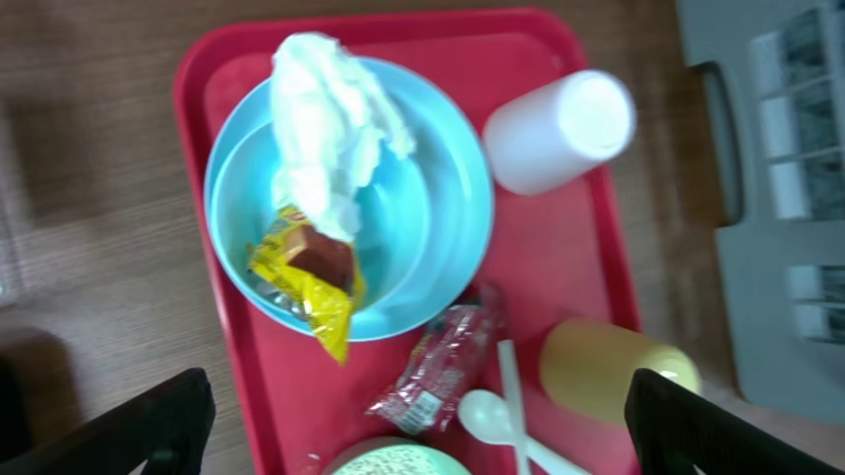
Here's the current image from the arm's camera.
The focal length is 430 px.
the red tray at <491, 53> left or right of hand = right
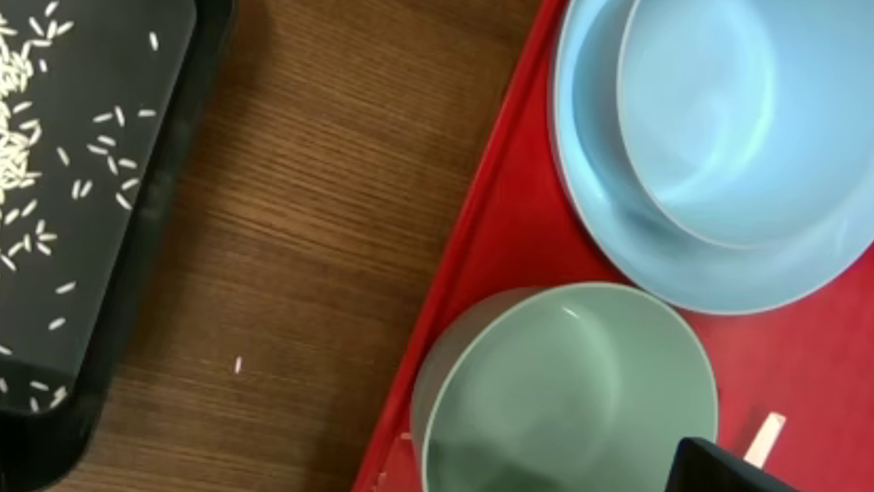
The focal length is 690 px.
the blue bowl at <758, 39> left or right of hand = right
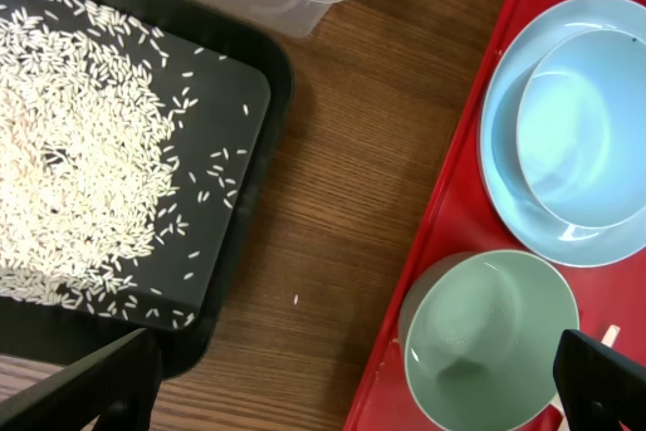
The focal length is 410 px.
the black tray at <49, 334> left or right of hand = left
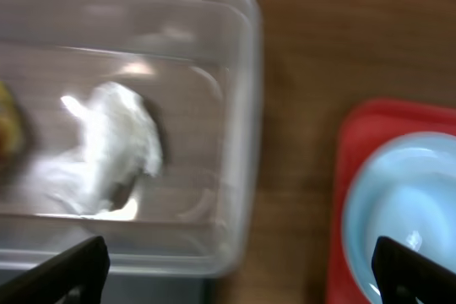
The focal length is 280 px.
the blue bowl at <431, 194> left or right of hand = right
